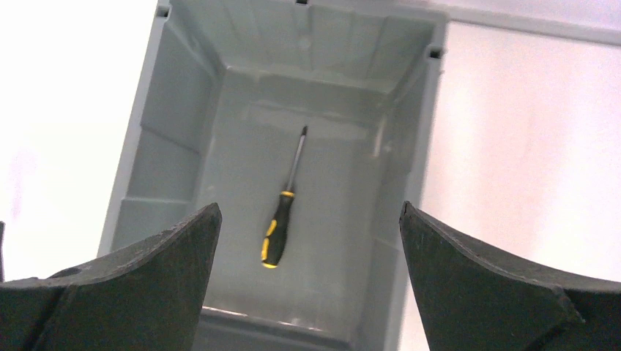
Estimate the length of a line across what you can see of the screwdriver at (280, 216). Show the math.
True span ≈ 20.2 cm
Edge pixels: (268, 267), (303, 127)
Span in the image = √((303 - 268)² + (267 - 127)²) = 144 px
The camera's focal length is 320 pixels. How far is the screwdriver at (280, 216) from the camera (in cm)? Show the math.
Depth = focal length · true span / span in the image = 320 · 20.2 / 144 = 44.9 cm
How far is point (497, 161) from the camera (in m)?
0.46
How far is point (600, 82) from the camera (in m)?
0.47
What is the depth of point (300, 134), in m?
0.46
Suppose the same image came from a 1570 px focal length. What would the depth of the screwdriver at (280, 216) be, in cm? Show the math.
Depth = focal length · true span / span in the image = 1570 · 20.2 / 144 = 220.2 cm
